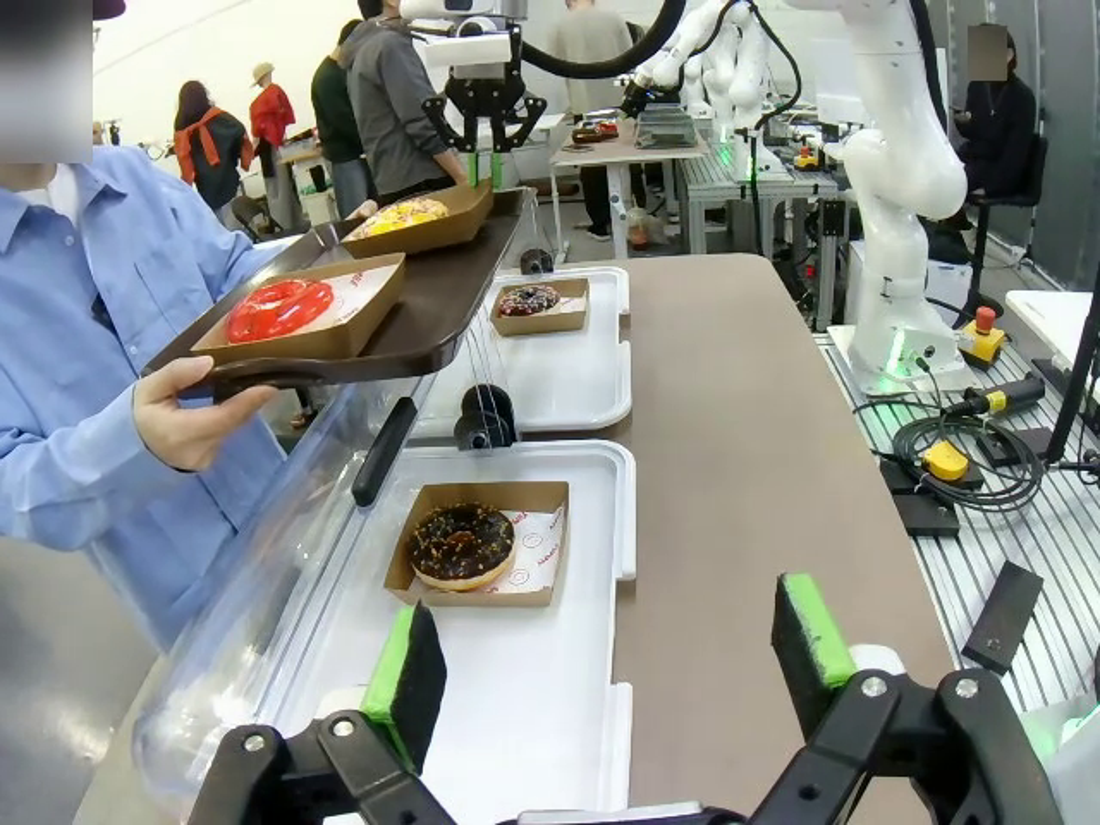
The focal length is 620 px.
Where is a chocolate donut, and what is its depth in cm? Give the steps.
Pixel: (533, 299)
Endpoints: (502, 300), (559, 300)
Size in the image = 559 - 502 = 57 px
Real size ≈ 8.4 cm
Distance = focal length · real size / size in the image = 620 · 8.4 / 57 = 91.4 cm
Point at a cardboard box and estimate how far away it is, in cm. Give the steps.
Pixel: (528, 497)
Endpoints: (397, 543), (566, 543)
Size in the image = 566 - 397 = 169 px
Real size ≈ 14.7 cm
Distance = focal length · real size / size in the image = 620 · 14.7 / 169 = 53.9 cm
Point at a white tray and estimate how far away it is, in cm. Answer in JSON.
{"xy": [533, 734], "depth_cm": 39.0}
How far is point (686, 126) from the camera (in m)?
2.186
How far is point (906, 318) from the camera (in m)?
0.878
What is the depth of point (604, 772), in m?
0.346
